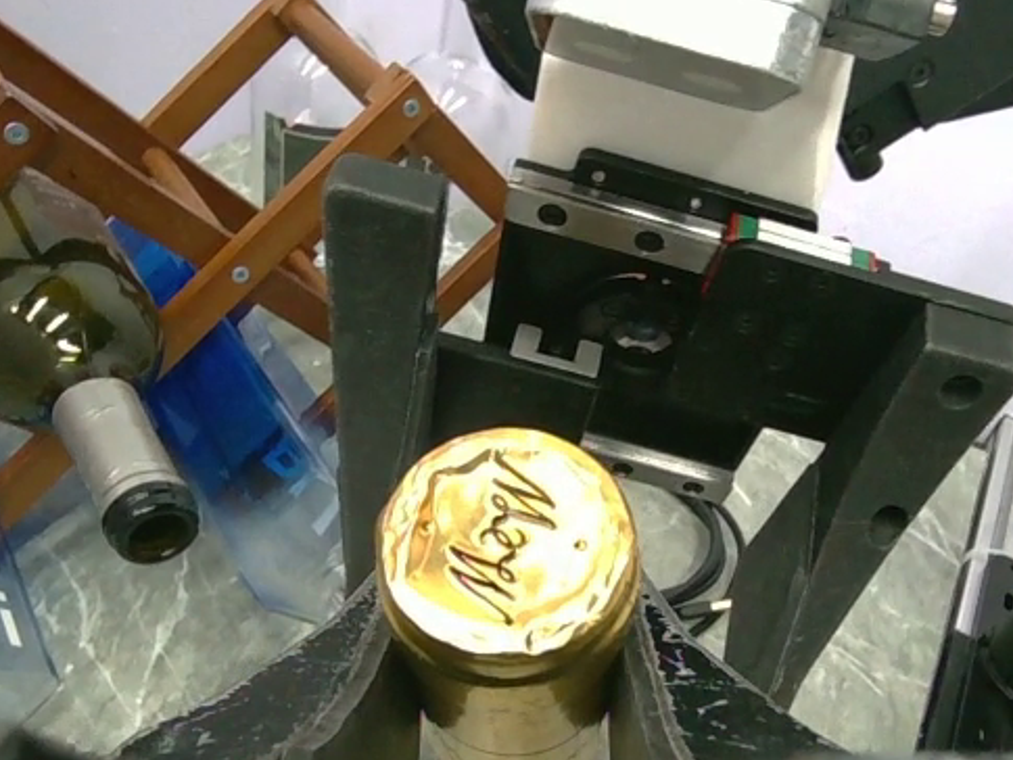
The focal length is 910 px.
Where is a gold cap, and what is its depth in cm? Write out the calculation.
Position in the image: (510, 562)
Edges: (404, 650), (638, 565)
Size in pixels = √((638 - 404)² + (650 - 565)²) = 249 px
Physical size ≈ 2.7 cm
Depth = focal length · physical size / size in pixels = 910 · 2.7 / 249 = 9.9 cm
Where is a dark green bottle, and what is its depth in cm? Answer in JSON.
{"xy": [42, 301], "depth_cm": 32.3}
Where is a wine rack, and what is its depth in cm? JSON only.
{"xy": [42, 122], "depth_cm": 30.9}
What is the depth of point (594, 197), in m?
0.176
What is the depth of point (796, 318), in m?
0.180
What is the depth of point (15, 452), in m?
0.394
